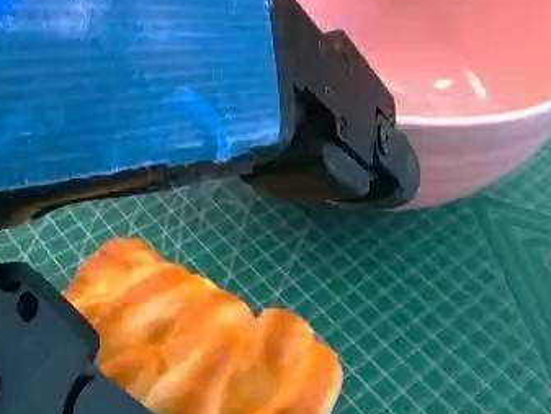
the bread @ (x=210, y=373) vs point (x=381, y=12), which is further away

point (x=381, y=12)

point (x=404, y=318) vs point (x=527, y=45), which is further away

point (x=527, y=45)

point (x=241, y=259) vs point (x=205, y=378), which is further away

point (x=241, y=259)

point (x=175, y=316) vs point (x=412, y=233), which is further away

point (x=412, y=233)

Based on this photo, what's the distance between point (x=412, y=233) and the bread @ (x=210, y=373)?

around 13.3 centimetres

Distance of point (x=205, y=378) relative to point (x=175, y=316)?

around 2.7 centimetres

